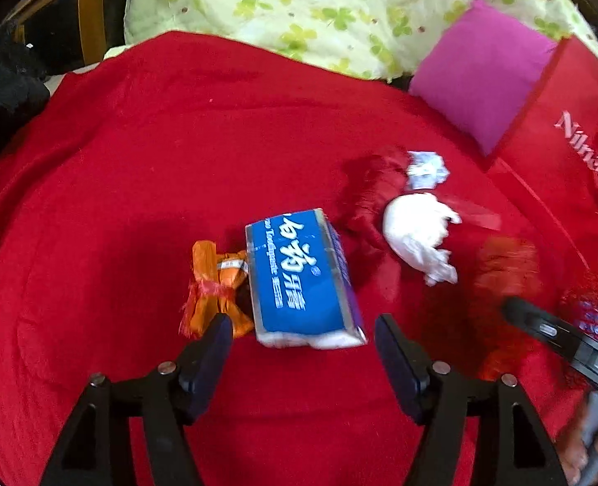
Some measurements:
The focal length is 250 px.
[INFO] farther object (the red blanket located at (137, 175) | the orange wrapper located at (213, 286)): red blanket
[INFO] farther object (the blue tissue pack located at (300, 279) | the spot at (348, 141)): spot at (348, 141)
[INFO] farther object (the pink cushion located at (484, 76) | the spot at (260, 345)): pink cushion located at (484, 76)
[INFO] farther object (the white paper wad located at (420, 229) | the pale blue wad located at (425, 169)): pale blue wad
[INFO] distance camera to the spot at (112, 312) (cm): 14.9
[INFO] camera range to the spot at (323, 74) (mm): 456
